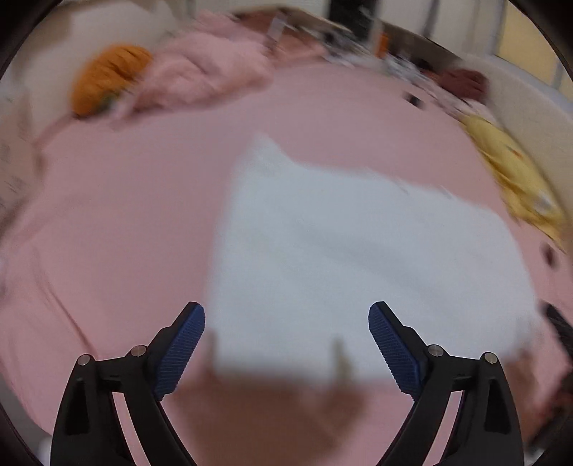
The front-to-back separation from the spot at pixel 395,416 back to the spot at pixel 224,175 is 15.5 cm.
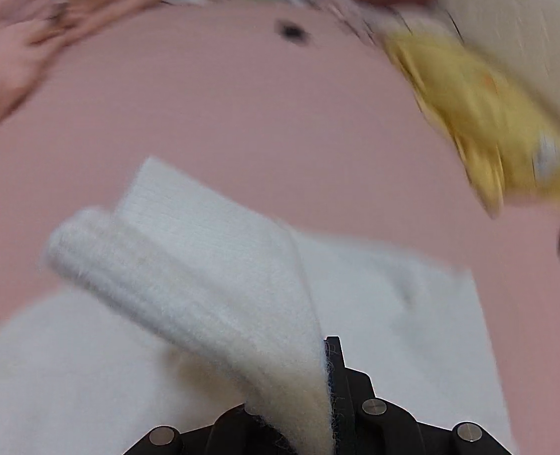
The front-to-back separation from the spot at pixel 340,403 back to the spot at pixel 125,400 is 8.4 cm.
